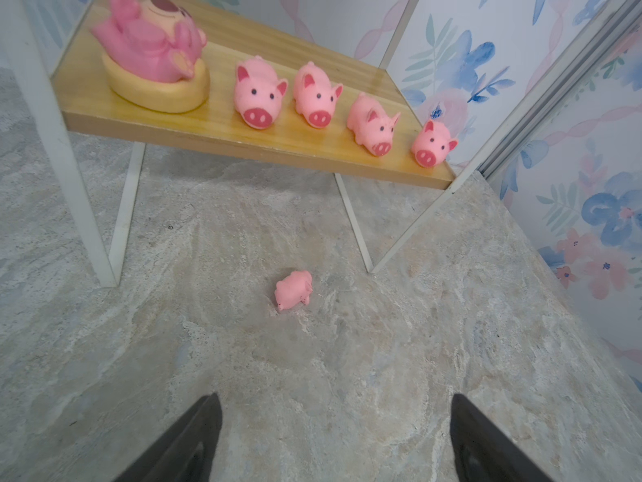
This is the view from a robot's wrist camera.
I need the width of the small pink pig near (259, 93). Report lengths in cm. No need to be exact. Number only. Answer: 3
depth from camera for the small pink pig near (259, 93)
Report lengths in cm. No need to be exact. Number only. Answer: 17
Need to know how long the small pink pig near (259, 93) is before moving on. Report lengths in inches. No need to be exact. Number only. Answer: 2
